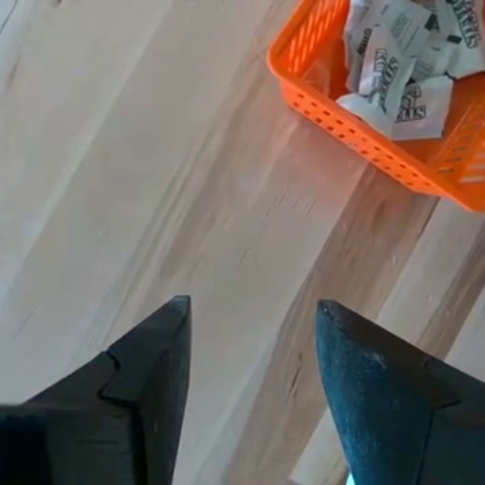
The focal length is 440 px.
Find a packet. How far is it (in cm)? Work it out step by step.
Location: (425, 105)
Edges: (416, 139), (431, 78)
Span in the image = √((431 - 416)² + (139 - 78)²) = 63 px
Real span ≈ 3.1 cm
Distance = focal length × real span / span in the image = 440 × 3.1 / 63 = 21.7 cm
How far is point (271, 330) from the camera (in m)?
0.235
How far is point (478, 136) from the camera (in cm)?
21.7
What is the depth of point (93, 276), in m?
0.232
